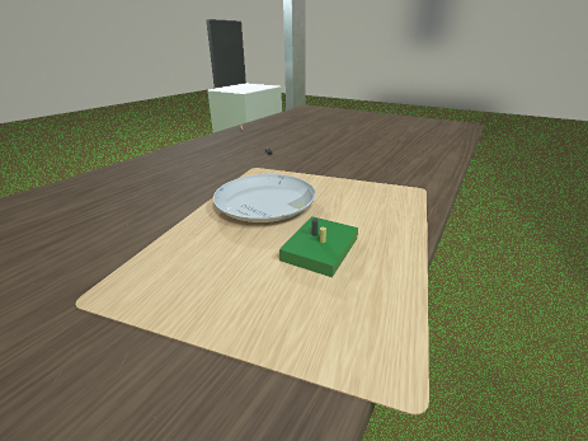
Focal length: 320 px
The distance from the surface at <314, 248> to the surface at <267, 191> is 18.9 cm.
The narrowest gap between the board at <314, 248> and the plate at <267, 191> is 1.8 cm.
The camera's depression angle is 30 degrees.
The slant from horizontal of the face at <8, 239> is 0 degrees.
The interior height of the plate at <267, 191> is 1.5 cm.
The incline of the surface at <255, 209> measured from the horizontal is 0 degrees.
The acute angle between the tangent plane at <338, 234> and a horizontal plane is 0 degrees.
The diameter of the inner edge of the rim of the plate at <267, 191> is 14.7 cm.
